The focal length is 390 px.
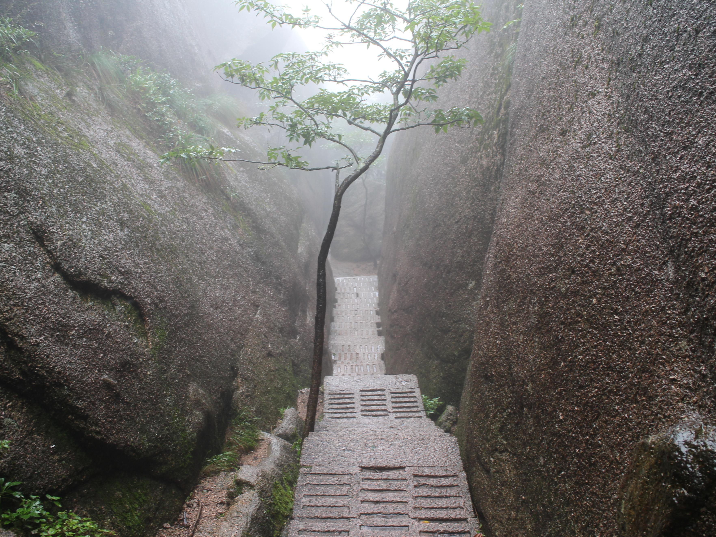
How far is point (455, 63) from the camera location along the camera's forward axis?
5401mm

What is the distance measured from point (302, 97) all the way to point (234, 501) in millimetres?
19393

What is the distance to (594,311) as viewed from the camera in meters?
2.21

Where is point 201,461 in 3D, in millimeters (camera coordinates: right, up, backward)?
(-1571, -1929, -3812)

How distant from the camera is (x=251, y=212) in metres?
7.58

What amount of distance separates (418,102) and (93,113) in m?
6.41

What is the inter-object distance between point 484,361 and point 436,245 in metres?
3.45

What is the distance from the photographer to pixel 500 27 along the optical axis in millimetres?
6244

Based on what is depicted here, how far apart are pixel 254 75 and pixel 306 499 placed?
5.17m

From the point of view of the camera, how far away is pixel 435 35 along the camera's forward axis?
5377mm

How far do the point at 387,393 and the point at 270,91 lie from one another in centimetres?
474

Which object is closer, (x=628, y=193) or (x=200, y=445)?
(x=628, y=193)

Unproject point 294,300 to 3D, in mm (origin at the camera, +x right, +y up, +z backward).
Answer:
(-1306, -651, -7872)

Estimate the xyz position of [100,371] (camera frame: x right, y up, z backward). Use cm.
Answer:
(-209, -83, -306)

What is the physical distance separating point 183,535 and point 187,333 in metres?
1.91

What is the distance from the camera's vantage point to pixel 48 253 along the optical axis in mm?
3119

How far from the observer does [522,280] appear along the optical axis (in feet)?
10.4

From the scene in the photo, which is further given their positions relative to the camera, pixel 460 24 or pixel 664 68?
pixel 460 24

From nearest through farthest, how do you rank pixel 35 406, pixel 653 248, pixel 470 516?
pixel 653 248 → pixel 35 406 → pixel 470 516

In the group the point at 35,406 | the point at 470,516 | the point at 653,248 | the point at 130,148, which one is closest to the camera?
the point at 653,248

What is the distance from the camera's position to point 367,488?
3535 mm

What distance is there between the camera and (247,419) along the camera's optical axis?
4697 millimetres

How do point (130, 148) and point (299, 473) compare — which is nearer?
point (299, 473)
